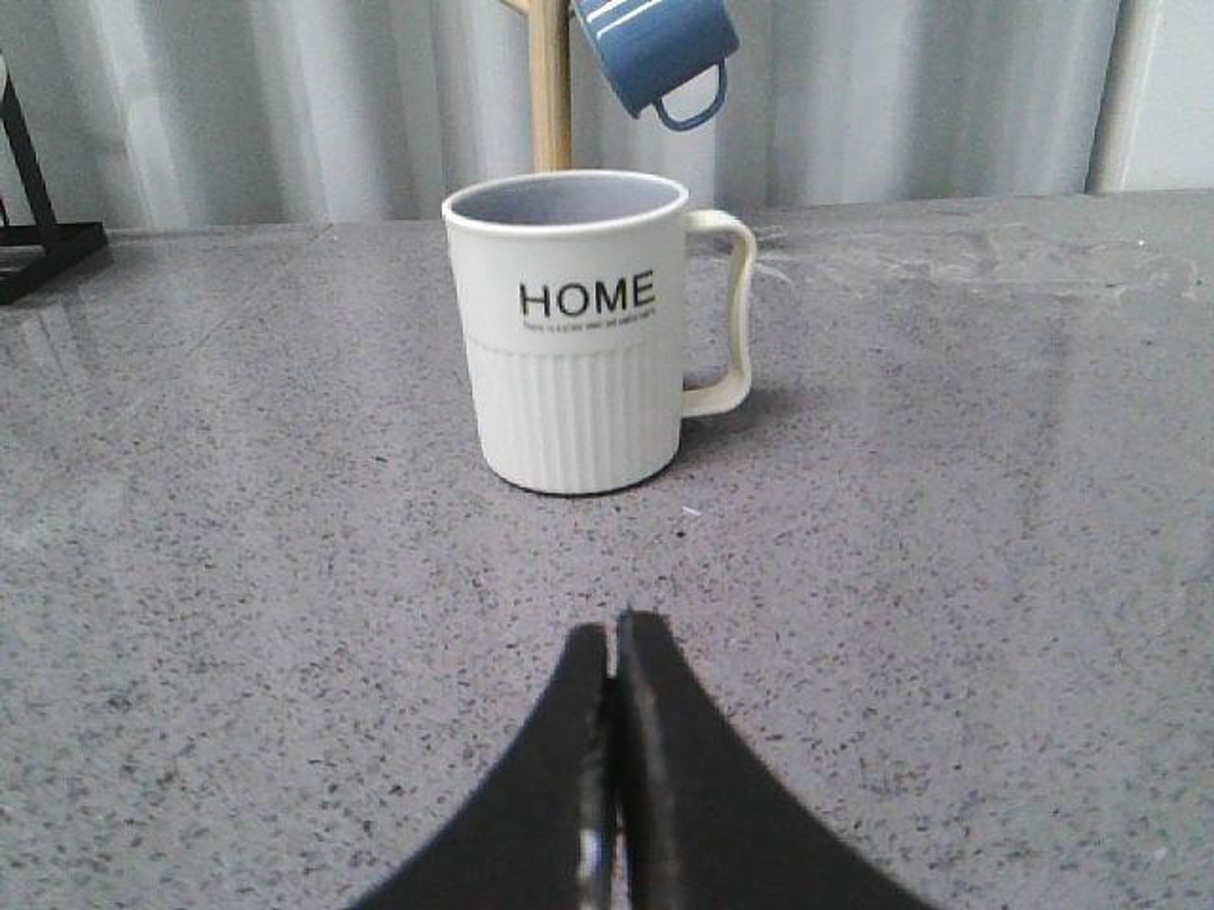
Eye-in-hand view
The width of the cup at pixel column 566, row 256 is 10.2 cm.
Along the camera's viewing axis, the cup at pixel column 566, row 256 is 26.8 cm out.
